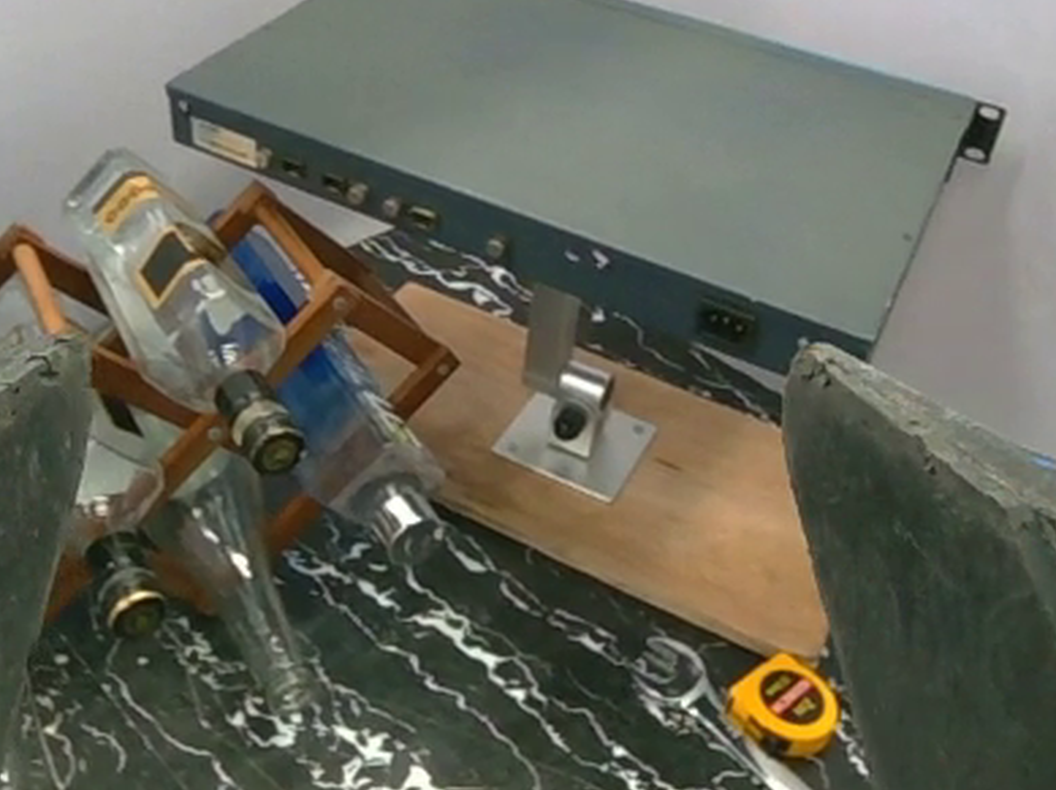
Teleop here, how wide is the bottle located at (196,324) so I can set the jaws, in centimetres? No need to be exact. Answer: 7cm
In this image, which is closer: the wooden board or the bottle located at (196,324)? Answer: the bottle
